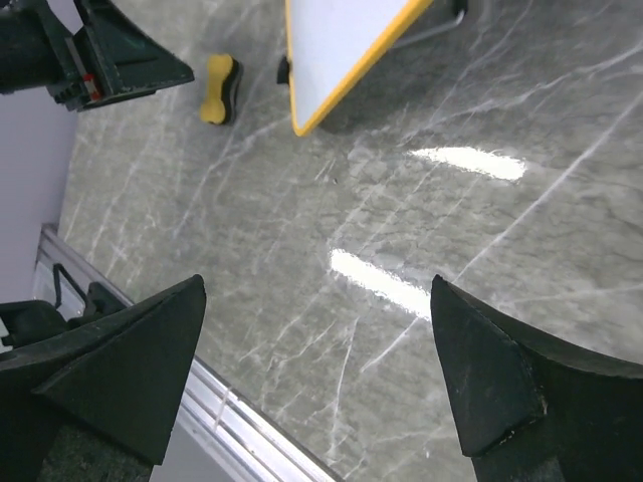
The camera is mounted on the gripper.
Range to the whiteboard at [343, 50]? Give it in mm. 245 mm
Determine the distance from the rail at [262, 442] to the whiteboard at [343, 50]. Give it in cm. 38.3 cm
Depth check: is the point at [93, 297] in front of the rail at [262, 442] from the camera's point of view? no
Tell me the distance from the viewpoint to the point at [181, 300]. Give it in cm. 12.8 cm
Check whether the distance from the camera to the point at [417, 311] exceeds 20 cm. yes
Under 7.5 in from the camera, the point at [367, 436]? no
